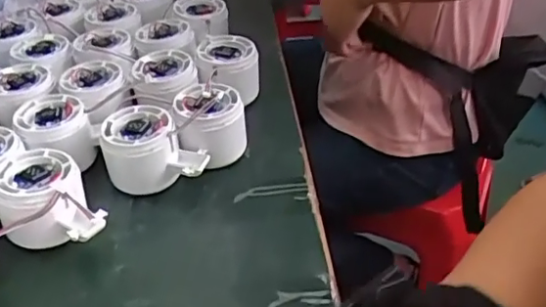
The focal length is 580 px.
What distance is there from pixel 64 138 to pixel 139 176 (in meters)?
0.068

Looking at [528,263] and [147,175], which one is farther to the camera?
[147,175]

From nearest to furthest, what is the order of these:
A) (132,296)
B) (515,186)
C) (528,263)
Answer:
(528,263), (132,296), (515,186)

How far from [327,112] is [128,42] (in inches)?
15.49

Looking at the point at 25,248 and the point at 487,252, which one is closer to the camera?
the point at 487,252

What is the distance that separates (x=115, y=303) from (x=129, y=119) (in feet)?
0.485

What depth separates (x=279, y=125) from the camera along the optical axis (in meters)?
0.533

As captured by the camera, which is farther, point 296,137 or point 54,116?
point 296,137

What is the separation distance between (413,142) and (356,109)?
3.55 inches

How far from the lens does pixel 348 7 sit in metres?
0.671

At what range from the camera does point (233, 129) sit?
47.1 centimetres

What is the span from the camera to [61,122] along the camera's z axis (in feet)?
1.482

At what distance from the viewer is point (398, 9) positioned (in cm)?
71.7

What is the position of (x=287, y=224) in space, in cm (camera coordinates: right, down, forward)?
(1.0, 5.2, 42.3)

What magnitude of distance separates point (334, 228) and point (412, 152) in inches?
6.95

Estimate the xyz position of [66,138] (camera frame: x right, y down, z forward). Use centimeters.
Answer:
(-16.3, -1.2, 45.4)

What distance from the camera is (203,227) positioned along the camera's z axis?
1.385 ft

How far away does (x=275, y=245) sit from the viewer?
0.407 m

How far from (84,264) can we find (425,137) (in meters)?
0.514

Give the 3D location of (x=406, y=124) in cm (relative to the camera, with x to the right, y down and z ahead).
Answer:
(19.4, -4.2, 83.6)

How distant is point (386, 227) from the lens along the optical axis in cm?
90.1

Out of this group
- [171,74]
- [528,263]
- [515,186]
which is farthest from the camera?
[515,186]

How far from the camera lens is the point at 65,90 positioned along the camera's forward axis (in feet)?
1.605
